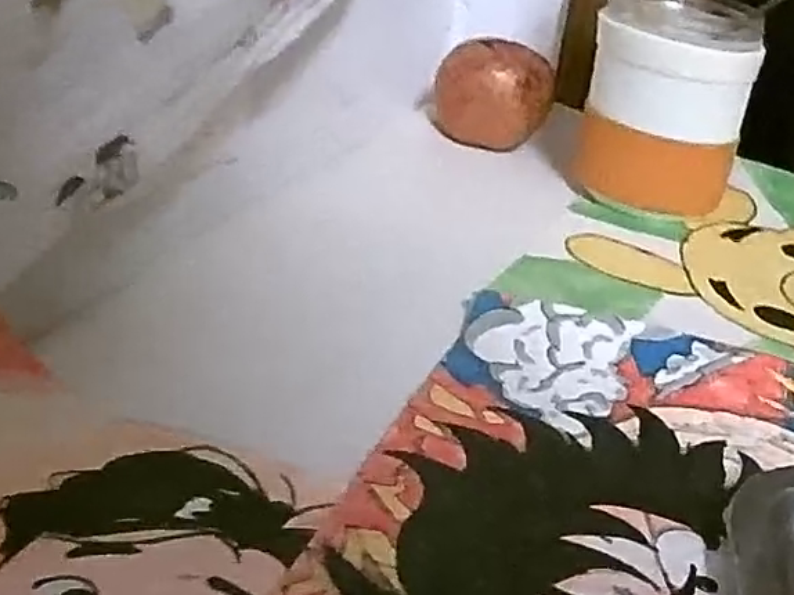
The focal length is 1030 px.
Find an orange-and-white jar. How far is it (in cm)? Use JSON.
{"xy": [677, 58], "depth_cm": 45.3}
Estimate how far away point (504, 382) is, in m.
0.348
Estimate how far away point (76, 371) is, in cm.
30.4
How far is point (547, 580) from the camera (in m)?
0.267
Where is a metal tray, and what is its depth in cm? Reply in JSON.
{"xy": [785, 520], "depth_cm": 29.8}
